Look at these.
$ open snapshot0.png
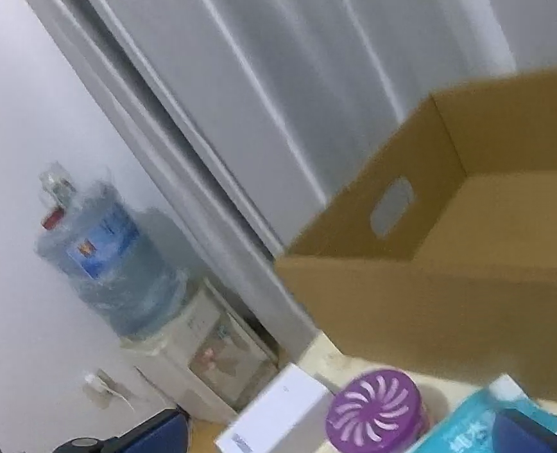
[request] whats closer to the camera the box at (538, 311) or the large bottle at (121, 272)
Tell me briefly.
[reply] The box is closest.
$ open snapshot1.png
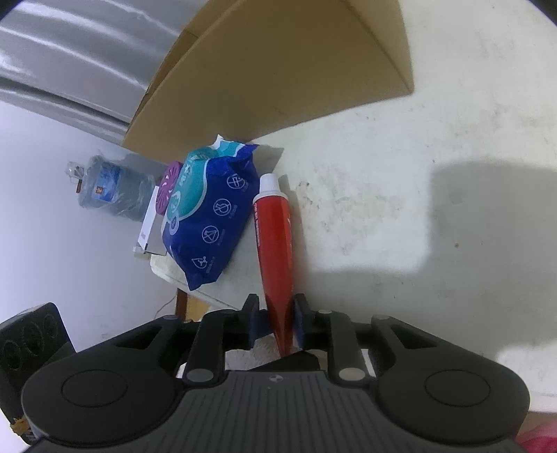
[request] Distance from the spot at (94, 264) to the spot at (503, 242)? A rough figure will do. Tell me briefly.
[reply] About 1.43 m apart.
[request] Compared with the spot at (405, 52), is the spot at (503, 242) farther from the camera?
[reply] no
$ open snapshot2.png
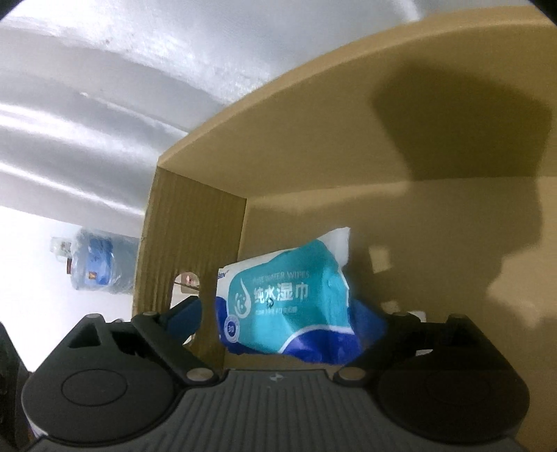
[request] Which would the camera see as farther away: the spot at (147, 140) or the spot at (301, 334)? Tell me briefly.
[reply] The spot at (147, 140).
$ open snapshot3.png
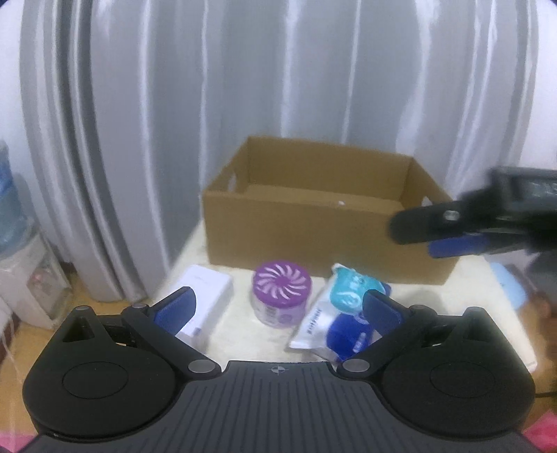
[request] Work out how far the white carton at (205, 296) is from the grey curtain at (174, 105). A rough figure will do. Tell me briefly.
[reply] 0.51 m
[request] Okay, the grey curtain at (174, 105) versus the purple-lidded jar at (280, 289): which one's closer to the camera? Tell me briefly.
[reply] Going with the purple-lidded jar.
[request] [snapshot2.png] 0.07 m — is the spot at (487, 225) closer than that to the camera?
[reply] no
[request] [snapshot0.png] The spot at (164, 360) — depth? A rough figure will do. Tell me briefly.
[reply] Looks like 1.16 m.
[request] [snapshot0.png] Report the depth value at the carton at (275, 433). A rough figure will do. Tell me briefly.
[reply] I'd say 0.34 m.
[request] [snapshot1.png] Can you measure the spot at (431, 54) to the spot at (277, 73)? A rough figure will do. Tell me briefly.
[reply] approx 0.12 m
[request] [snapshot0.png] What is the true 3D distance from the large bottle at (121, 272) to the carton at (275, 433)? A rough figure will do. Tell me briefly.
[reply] Roughly 0.85 m.
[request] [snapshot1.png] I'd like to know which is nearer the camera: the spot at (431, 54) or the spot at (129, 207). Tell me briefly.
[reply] The spot at (431, 54).
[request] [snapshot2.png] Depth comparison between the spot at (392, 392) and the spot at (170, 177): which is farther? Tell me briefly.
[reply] The spot at (170, 177) lies farther out.
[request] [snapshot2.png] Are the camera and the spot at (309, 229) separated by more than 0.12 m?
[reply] yes
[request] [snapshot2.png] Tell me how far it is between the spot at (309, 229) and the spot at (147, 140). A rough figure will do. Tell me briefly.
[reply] My estimate is 0.33 m.
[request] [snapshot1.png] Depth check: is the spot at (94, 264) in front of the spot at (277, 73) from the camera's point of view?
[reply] no
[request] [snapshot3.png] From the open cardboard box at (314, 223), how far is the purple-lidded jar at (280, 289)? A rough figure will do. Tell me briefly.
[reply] Close to 0.08 m.
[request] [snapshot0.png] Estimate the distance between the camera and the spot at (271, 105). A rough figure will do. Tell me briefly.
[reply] That's 0.67 m.
